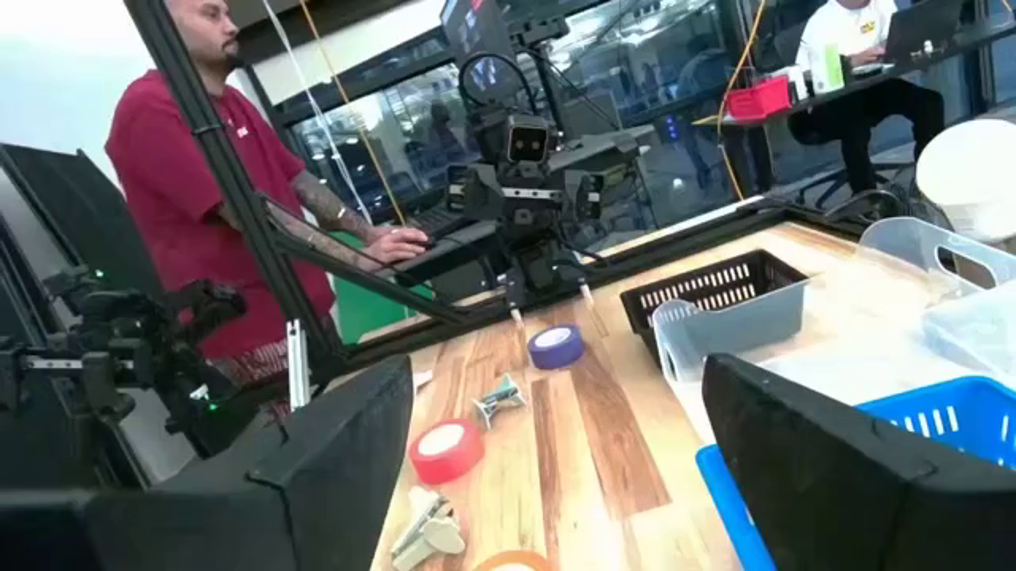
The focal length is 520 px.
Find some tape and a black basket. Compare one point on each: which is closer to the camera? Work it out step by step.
Tape: at (446, 452), depth ≈ 44.5 cm
Black basket: at (718, 286), depth ≈ 53.8 cm
Depths: 44.5 < 53.8
Closer to the camera: tape
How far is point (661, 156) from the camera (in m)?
3.621
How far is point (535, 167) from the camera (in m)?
0.594
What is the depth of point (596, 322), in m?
0.645
